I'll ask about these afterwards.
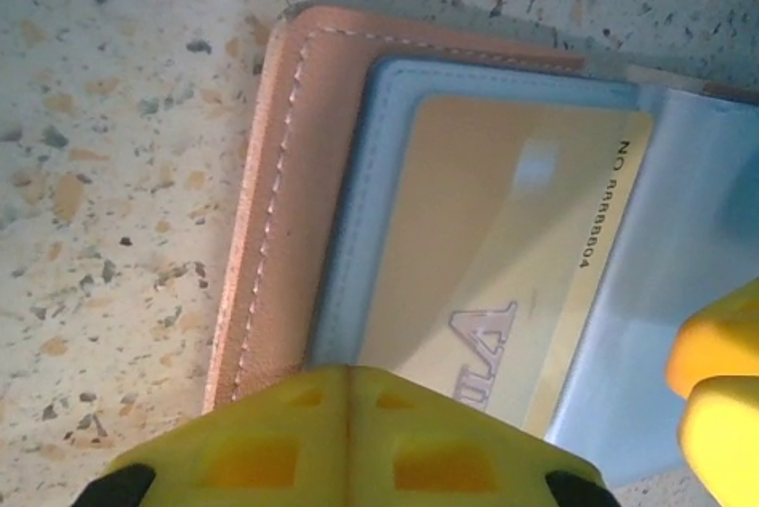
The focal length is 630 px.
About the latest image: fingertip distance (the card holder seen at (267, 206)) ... 3 cm.
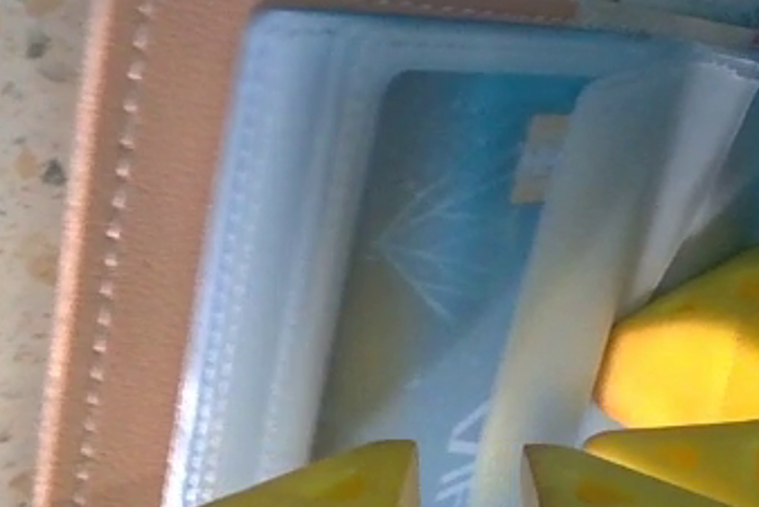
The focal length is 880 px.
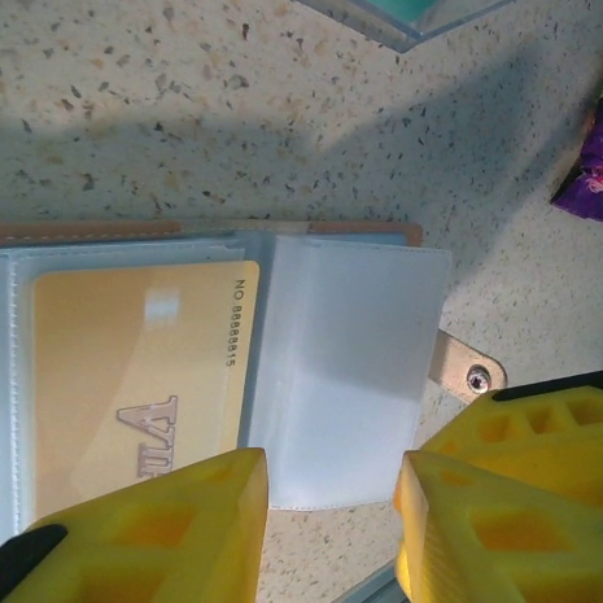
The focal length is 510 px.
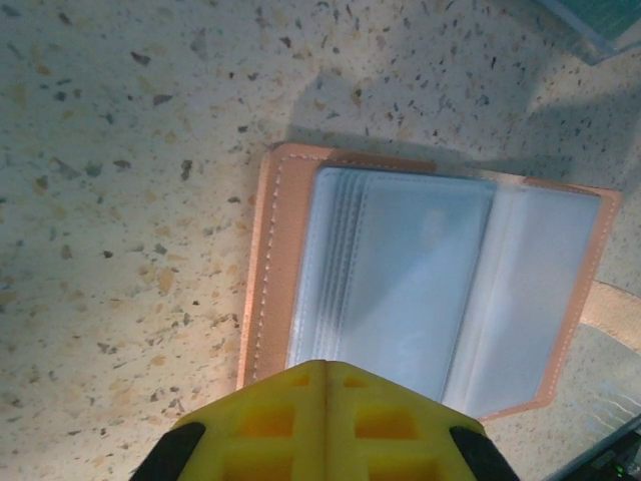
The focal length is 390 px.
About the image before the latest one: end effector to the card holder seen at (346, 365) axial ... 7 cm.
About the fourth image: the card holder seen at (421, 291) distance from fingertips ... 4 cm.
